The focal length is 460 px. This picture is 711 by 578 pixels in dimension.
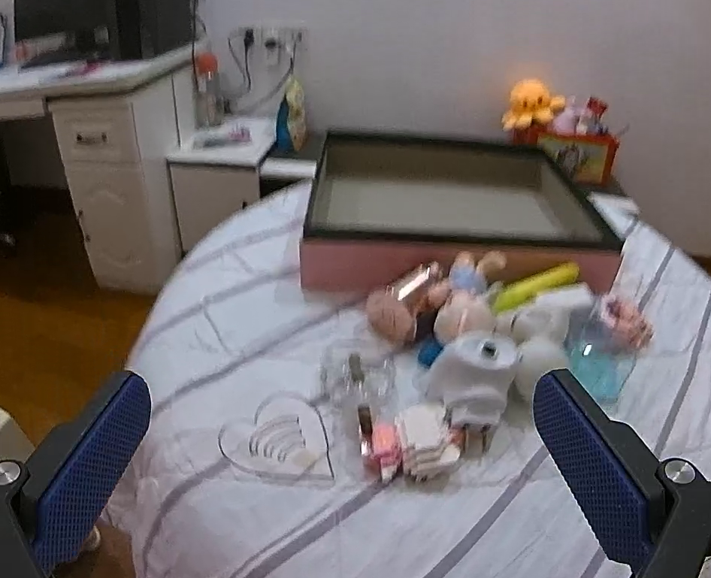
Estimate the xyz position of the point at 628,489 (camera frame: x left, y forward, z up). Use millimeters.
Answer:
(-48, 67, -37)

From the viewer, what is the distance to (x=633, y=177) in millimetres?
1516

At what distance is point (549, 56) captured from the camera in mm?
1313

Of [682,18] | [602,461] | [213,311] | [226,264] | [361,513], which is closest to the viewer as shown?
[602,461]

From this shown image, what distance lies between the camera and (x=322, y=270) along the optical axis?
370 mm

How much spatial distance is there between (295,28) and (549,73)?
0.872m

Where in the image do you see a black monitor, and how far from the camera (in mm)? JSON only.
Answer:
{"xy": [63, 1], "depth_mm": 1169}

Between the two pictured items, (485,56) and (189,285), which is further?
(485,56)

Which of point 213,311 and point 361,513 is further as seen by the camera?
point 213,311

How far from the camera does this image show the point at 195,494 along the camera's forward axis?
0.753 ft

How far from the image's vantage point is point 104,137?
3.579ft

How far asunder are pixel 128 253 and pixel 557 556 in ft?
4.665

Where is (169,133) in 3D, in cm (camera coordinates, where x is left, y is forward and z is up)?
(56.5, 126.8, 46.3)

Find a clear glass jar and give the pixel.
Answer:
(356,373)

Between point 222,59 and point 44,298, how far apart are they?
3.447 ft

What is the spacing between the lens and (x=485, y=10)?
125.2 centimetres

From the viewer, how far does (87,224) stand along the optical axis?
50.25 inches

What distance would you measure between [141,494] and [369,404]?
0.502 feet

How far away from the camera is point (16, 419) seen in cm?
96.7
